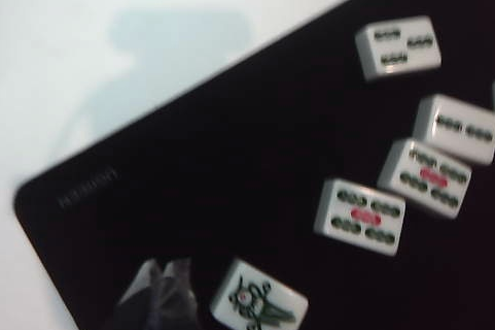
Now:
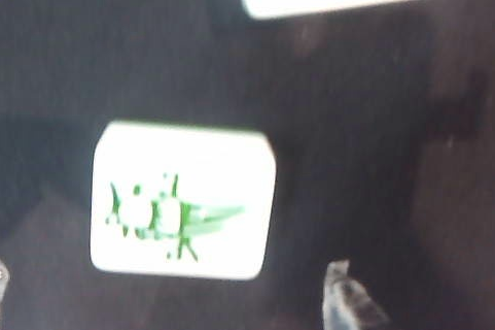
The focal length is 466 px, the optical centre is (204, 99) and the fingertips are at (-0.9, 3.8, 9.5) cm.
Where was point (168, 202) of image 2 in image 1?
[260, 299]
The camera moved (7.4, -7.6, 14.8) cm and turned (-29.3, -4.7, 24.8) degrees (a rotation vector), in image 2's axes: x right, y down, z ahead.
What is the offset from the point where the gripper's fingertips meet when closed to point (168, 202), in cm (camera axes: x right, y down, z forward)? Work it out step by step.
Match in image 1: (260, 299)
Lens distortion: small
Corrected for the turn = (260, 299) rotated by (29.3, 4.7, -24.8) degrees = (320, 10)
Disparity in y = 10 - 202 = -192 px
Pixels from centre = 10 - 99 = -89 px
Depth = (focal length * move down - pixels from centre * move ahead) / disparity = (466 * (-7.6) - (-89) * 14.8) / (-192) = (-3541.6 - (-1317.2)) / (-192) = -2224.4 / (-192) = 11.6 cm
Right of the camera = (x - centre x) * depth / focal length = (168 - 204) * 11.6 / 466 = -0.9 cm
Down from the camera = (y - centre y) * depth / focal length = (202 - 99) * 11.6 / 466 = 2.6 cm
Offset = (right, down, depth) - fingertips = (-0.9, 2.6, 11.6) - (-0.9, 3.8, 9.5) = (0.0, -1.2, 2.1) cm
Between the fingers? no
